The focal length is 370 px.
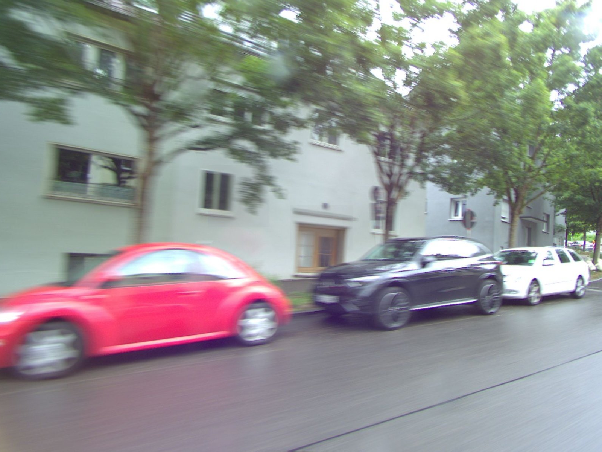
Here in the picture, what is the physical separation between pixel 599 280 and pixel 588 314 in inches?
401

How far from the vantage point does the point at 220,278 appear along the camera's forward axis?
17.4 feet

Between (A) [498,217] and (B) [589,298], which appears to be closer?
(B) [589,298]

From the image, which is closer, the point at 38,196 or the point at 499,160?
the point at 38,196

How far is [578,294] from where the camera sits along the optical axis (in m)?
10.6

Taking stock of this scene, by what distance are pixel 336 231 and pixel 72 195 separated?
28.8ft

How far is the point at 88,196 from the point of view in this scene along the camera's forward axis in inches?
392

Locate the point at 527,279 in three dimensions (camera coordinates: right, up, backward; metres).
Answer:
(5.64, -1.28, -9.17)

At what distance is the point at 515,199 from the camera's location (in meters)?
14.1

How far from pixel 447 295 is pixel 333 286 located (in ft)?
8.20

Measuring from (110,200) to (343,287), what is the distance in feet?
23.8

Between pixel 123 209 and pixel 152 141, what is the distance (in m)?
4.17

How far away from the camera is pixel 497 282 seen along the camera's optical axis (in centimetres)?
813

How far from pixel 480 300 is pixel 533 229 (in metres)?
19.7

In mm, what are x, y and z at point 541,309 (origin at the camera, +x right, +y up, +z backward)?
(6219, -2071, -9476)

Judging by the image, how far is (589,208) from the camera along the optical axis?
19.8 metres

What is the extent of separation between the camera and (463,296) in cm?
758

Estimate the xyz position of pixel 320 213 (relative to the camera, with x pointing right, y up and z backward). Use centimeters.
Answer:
(74, 46, -1391)

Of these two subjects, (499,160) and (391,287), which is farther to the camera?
(499,160)

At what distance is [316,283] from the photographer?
23.4ft

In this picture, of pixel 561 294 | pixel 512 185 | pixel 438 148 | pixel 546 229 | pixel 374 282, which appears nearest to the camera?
pixel 374 282

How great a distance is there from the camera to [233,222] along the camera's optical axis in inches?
473

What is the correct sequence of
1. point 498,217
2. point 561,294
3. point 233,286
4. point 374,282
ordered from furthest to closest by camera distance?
point 498,217, point 561,294, point 374,282, point 233,286
